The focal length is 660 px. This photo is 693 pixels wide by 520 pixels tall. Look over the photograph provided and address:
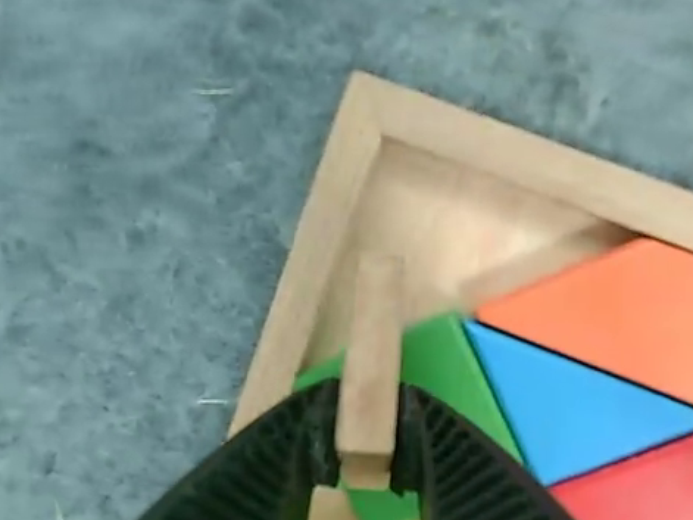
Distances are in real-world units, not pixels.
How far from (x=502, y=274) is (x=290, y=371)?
0.047 meters

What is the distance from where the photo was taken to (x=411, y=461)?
10.9 cm

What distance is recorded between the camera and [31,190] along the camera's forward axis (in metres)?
0.157

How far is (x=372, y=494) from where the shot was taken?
0.131 metres

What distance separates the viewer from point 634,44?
12.2 cm

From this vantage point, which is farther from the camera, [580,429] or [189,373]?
[189,373]

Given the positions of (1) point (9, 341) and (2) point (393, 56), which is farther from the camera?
(1) point (9, 341)

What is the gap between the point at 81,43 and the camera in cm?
15.1

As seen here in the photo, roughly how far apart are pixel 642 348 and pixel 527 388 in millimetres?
22

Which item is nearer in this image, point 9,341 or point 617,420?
point 617,420

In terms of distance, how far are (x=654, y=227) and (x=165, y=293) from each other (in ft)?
0.335

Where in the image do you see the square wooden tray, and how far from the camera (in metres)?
[345,174], 0.130 metres

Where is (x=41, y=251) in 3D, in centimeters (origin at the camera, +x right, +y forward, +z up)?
(-6.8, 15.7, 0.2)

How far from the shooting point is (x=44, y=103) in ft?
0.506

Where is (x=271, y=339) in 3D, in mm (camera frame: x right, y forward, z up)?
(-15, 135, -16)

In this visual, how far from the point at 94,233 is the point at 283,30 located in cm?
6.1

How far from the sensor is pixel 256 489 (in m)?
0.095

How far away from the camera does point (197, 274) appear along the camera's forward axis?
0.486 feet
